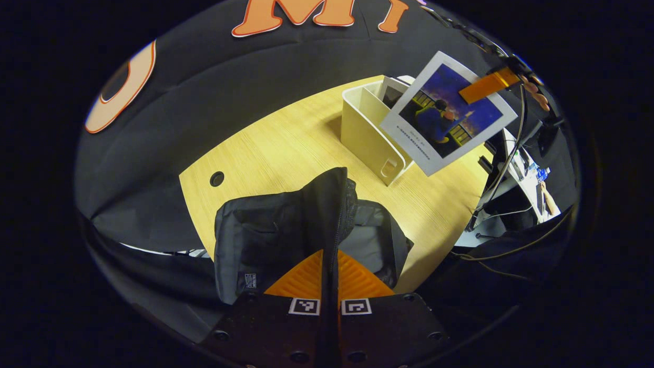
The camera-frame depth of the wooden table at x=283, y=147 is 50.8 centimeters.
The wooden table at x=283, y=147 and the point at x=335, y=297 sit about 50.1 centimeters from each other.
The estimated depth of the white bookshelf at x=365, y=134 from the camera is 39.1 centimeters.
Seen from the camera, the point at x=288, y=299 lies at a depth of 6.3 centimeters.
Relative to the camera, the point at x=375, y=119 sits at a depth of 42.9 centimeters.
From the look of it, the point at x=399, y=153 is 33.8 centimeters from the camera.
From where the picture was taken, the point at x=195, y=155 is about 46.3 centimeters away.
